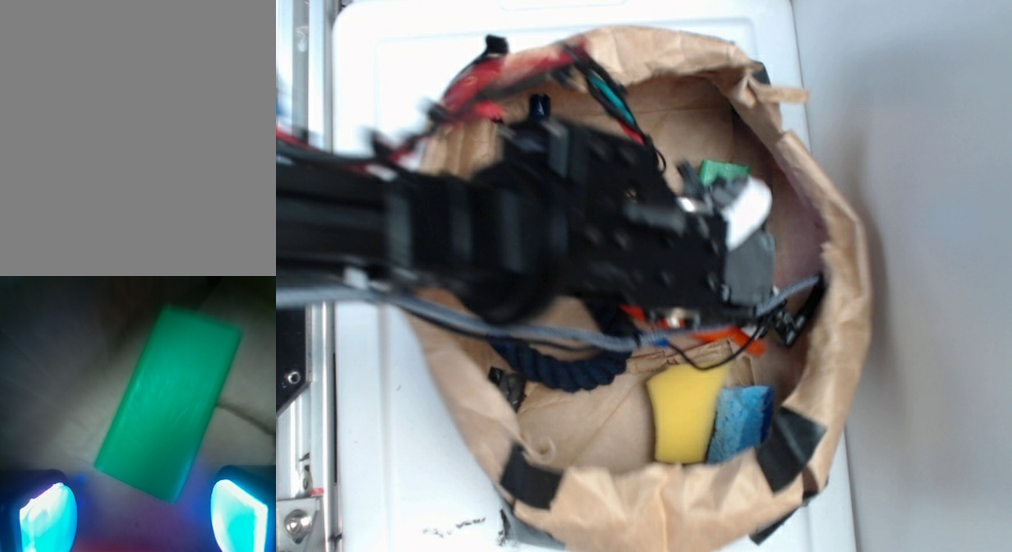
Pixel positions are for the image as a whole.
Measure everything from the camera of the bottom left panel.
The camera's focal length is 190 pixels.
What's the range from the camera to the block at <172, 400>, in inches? 3.4 in
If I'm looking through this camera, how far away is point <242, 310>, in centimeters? 9.3 cm
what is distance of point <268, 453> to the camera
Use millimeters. 79 mm
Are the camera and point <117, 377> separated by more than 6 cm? Yes
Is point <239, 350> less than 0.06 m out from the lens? No
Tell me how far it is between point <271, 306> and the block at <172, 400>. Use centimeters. 7.4 cm
